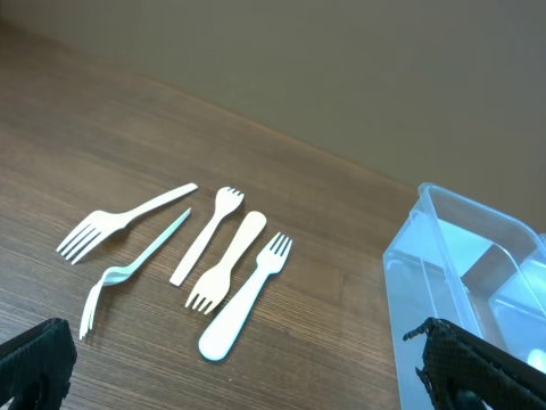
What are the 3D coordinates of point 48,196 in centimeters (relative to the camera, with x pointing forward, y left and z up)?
(32.5, 20.6, 0.8)

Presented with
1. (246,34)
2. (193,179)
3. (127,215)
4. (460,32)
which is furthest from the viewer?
(246,34)

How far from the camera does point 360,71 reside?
557 millimetres

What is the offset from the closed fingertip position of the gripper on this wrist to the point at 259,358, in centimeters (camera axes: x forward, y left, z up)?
(18.4, 0.3, -8.2)

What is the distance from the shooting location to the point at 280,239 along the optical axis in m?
0.397

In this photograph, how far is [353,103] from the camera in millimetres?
583

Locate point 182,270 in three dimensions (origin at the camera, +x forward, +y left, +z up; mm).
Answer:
(315, 78, -57)

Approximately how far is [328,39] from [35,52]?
44.2cm

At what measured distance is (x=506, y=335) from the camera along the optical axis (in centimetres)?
40.0

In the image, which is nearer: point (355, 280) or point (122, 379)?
point (122, 379)

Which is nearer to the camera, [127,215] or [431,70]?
[127,215]

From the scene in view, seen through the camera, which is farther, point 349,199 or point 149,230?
point 349,199

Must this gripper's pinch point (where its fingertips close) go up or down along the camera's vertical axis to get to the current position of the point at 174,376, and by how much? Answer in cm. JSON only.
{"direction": "down", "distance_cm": 8.1}

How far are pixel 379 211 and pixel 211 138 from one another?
0.260m

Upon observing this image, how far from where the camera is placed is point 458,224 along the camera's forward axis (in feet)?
1.361

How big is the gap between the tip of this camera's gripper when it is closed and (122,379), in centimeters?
17.9

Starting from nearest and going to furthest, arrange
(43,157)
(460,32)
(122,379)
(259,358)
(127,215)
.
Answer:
(122,379)
(259,358)
(127,215)
(43,157)
(460,32)

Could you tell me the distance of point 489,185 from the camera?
0.616 meters

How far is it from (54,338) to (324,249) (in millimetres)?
348

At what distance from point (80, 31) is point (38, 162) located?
1.174 ft

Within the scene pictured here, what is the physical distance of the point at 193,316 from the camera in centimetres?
28.5

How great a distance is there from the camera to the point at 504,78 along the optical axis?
0.528 meters

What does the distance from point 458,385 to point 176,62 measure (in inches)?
24.25

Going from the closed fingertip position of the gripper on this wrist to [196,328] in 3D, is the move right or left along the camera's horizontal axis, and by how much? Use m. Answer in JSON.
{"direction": "left", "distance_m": 0.052}

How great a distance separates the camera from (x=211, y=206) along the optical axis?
40.1 cm

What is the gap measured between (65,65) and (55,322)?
57.7 centimetres

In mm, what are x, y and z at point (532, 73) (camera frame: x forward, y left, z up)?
(519, -352, 179)
